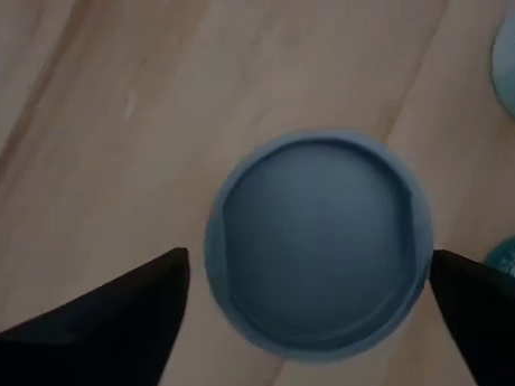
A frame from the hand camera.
How wide does the blue-grey lid measure? Tell me briefly.
Measured across, the blue-grey lid comes to 6.6 centimeters.

How far is the blue-grey lid from where the picture was taken? Tell me briefly.
The range from the camera to the blue-grey lid is 10.5 centimeters.

